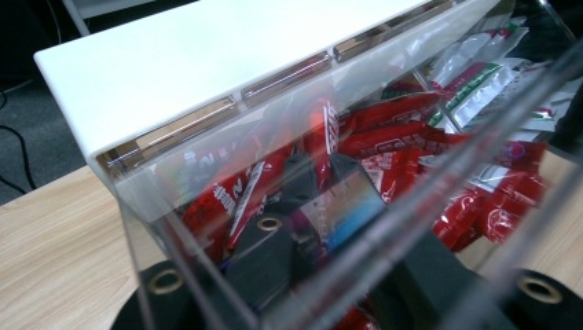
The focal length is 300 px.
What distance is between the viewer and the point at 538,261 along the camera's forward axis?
1.044ft

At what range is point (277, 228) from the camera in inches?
2.90

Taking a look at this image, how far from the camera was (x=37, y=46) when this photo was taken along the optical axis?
1.179m

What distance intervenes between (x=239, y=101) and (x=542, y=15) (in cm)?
22.5

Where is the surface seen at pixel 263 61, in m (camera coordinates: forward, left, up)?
(0.084, 0.008, 0.029)

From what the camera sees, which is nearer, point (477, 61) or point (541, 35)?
point (477, 61)

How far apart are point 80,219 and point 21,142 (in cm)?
127.4

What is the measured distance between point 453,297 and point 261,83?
0.217ft

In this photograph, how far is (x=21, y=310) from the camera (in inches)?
11.03

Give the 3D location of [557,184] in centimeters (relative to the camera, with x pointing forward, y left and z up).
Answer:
(38.1, -34.5, -2.6)

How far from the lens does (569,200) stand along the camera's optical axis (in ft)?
1.204

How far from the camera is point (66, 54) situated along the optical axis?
104 millimetres

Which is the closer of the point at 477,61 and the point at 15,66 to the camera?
the point at 477,61

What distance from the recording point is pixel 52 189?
0.362 metres

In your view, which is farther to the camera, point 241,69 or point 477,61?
point 477,61

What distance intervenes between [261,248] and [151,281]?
24 mm

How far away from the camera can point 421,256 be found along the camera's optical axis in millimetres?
62
